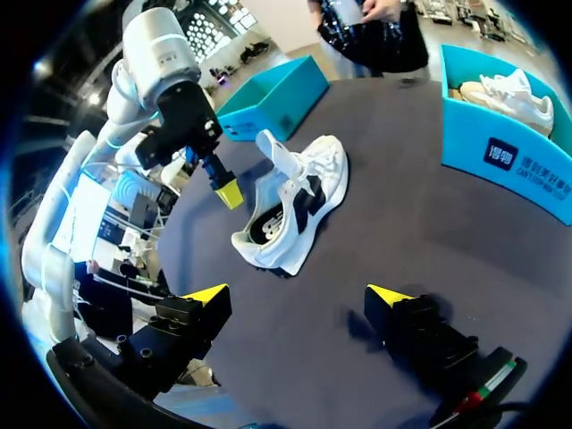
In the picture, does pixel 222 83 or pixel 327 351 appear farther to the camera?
pixel 222 83

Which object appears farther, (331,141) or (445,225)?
(331,141)

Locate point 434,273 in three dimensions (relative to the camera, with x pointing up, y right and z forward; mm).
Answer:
(-76, 196, 211)

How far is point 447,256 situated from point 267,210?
305 mm

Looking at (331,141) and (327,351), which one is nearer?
(327,351)

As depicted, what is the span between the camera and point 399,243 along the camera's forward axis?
25.7 centimetres

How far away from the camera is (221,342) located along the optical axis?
0.35 m

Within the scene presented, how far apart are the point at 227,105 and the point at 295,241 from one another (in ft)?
2.28

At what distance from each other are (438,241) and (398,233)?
0.224 feet

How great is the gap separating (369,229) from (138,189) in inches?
135.91

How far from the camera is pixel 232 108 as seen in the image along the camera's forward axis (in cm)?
67.4

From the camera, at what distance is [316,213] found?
32.2 cm

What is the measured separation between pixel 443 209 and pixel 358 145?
22.5 centimetres

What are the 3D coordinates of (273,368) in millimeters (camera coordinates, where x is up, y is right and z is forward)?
(-276, -46, 267)

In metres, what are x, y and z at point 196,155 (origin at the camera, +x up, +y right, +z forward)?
(0.081, -0.128, 0.201)

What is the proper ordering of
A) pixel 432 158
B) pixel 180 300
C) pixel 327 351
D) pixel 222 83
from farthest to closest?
pixel 222 83, pixel 432 158, pixel 327 351, pixel 180 300

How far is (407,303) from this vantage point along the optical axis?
7.3 cm

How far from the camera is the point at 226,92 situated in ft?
14.36

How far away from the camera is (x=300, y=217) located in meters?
0.30

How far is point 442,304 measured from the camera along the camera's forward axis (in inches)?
7.32

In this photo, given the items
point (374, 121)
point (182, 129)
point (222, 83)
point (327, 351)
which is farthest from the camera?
point (222, 83)

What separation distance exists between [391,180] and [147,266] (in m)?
4.35

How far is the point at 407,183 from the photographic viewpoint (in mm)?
285
